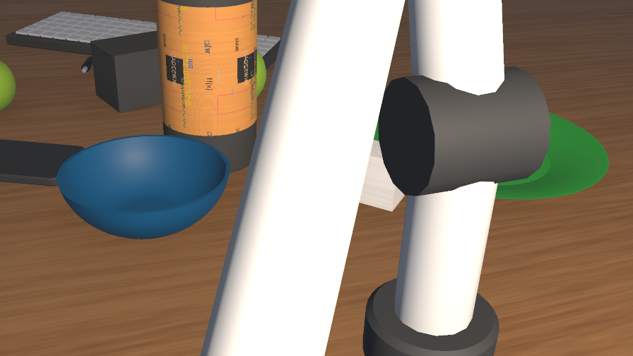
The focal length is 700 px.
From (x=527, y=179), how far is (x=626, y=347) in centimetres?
22.5

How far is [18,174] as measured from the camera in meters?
0.61

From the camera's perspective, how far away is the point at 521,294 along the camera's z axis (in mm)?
505

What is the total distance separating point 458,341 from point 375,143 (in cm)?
24.1

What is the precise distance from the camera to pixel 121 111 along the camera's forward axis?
75.9 cm

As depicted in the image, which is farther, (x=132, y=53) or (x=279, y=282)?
(x=132, y=53)

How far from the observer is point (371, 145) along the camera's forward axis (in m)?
0.28

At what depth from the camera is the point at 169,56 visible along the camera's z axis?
600 millimetres

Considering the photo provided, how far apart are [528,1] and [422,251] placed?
1.03 meters

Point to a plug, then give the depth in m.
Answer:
[87,65], 0.862 m

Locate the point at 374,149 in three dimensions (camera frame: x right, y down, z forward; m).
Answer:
(0.050, -0.024, 0.599)

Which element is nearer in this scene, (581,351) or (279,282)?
(279,282)

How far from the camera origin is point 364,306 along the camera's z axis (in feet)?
1.59

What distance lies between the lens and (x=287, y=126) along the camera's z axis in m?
0.27

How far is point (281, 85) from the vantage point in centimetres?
27.8

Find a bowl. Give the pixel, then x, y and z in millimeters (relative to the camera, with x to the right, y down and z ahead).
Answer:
(144,184), at (-148, 6, 604)

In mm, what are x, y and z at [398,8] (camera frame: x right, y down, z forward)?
(34, -71, 291)

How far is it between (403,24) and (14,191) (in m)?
0.70

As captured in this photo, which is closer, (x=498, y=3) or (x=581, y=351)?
(x=498, y=3)
